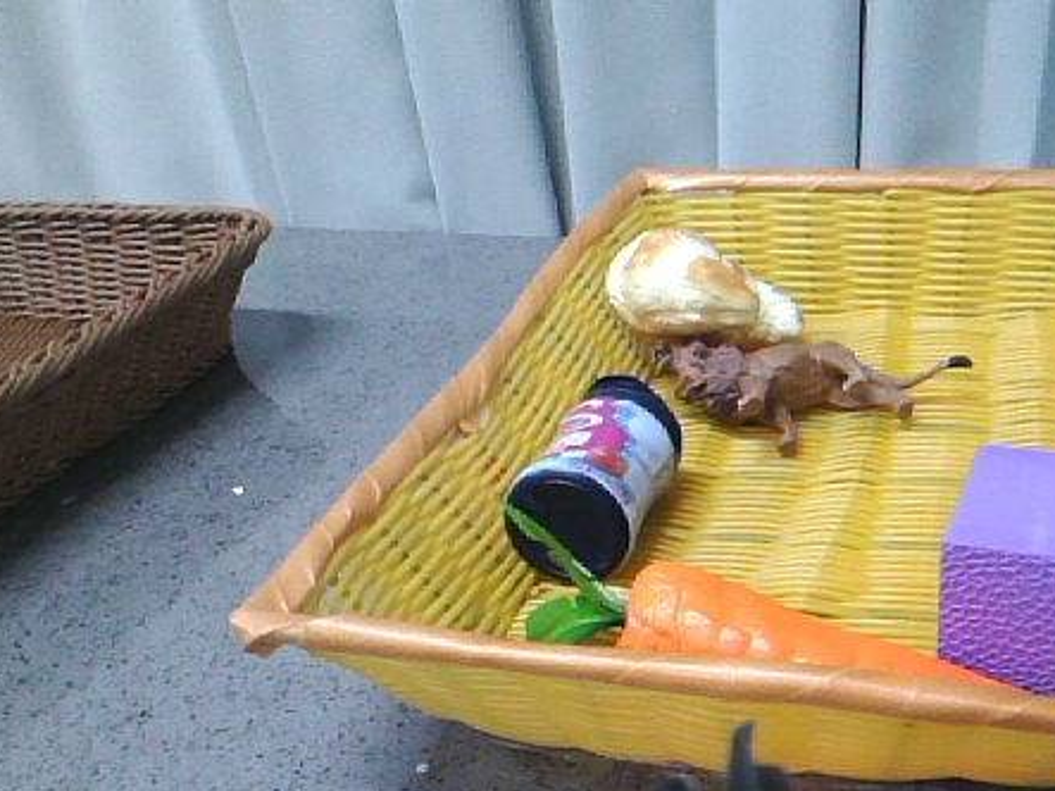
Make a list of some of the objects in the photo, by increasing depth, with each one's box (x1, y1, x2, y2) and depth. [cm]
orange carrot: [617, 560, 1010, 686]; 34.5 cm
dark blue can: [507, 374, 683, 579]; 41.7 cm
cream and brown toy food: [605, 226, 803, 345]; 49.8 cm

